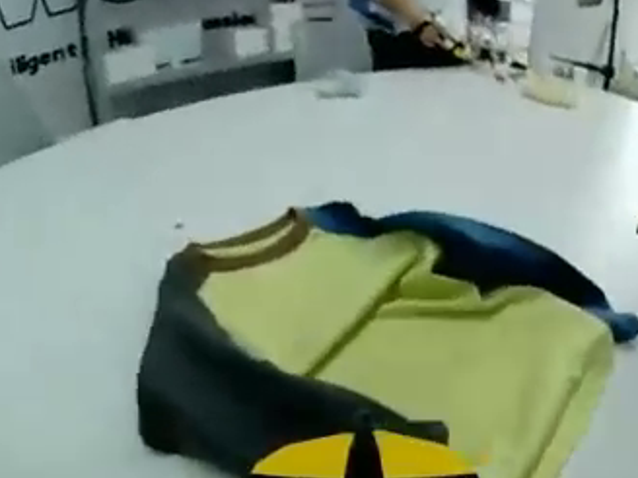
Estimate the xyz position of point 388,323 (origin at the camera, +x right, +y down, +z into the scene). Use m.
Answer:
(0.054, 0.067, 0.321)

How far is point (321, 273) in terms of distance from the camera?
37.1cm

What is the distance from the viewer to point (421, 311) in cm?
32.7

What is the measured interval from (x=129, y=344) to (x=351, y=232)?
24.4 cm

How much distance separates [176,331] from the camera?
0.888 ft

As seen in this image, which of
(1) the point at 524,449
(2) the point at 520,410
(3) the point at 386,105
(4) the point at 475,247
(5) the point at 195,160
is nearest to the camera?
(1) the point at 524,449

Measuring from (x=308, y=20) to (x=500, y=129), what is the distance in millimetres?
2254

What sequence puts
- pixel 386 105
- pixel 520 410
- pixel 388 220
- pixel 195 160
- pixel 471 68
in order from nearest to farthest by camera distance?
pixel 520 410
pixel 388 220
pixel 195 160
pixel 386 105
pixel 471 68

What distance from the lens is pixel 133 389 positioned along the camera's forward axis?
0.269 m

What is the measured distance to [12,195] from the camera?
587 mm

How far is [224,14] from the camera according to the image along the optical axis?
248.8 centimetres

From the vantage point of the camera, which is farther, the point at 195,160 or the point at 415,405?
the point at 195,160

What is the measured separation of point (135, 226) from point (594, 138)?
0.947 meters

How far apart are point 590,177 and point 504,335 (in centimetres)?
46.1

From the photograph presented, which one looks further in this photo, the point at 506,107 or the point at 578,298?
the point at 506,107

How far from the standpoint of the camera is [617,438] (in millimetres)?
207

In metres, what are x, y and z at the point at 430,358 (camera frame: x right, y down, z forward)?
(0.081, 0.088, 0.288)

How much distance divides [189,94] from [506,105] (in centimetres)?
208.4

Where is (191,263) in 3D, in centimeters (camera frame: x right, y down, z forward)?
(-12.3, 2.3, 38.5)

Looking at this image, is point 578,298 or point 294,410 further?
point 578,298

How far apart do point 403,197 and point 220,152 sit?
32.8cm

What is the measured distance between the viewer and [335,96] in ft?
3.309

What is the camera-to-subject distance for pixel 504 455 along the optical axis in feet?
0.645
